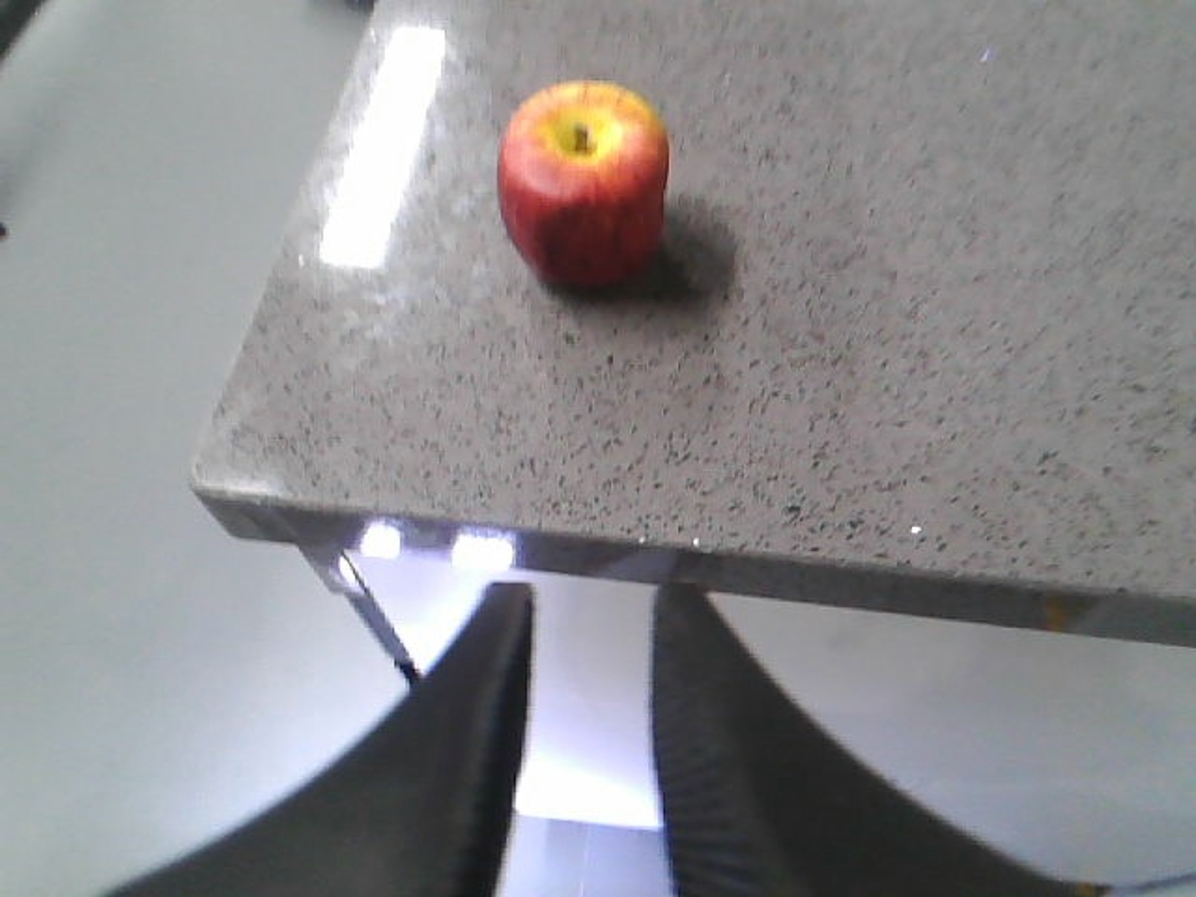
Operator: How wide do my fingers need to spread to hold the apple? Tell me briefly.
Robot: 6.1 centimetres
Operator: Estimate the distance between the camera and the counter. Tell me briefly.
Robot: Looks like 34.8 centimetres.
